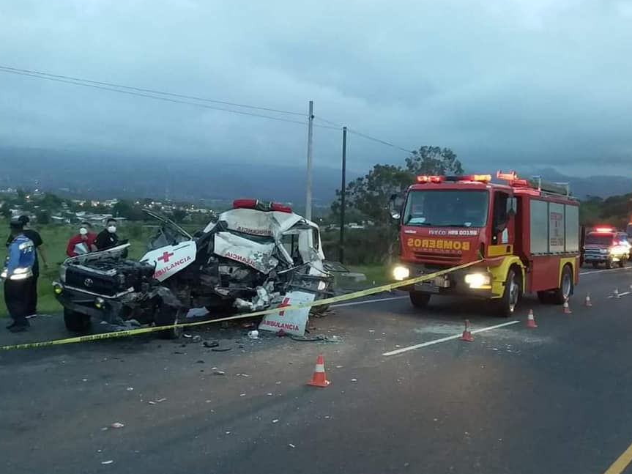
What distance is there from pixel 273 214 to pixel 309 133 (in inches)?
444

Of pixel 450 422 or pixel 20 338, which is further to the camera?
pixel 20 338

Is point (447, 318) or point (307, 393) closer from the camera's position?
point (307, 393)

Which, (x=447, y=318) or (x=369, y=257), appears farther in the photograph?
(x=369, y=257)

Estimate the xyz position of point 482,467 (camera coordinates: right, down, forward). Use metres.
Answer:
(1.27, 1.76, 4.95)

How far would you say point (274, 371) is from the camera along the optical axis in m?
7.84

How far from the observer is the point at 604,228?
33.0 m

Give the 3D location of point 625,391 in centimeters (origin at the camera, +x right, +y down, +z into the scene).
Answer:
(353, 177, 739)

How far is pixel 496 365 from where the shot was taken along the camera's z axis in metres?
8.50

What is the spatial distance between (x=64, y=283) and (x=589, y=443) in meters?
7.06

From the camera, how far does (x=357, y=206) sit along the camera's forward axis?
3161 cm

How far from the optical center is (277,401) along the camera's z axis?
6.53 m

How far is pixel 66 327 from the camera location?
32.6ft

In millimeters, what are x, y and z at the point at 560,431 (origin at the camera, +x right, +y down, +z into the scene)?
(2218, 1760, 5873)

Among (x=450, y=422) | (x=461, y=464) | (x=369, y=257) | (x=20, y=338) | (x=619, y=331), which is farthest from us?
(x=369, y=257)

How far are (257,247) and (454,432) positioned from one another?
18.7 feet

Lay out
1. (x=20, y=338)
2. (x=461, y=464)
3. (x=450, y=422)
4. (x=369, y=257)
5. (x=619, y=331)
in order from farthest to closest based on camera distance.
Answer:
(x=369, y=257)
(x=619, y=331)
(x=20, y=338)
(x=450, y=422)
(x=461, y=464)

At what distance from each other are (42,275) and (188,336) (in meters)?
7.44

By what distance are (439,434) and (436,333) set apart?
17.1 ft

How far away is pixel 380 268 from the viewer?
2533 cm

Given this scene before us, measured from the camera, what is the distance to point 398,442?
17.8ft

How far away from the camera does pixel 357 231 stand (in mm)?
31778

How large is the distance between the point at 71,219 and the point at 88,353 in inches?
278
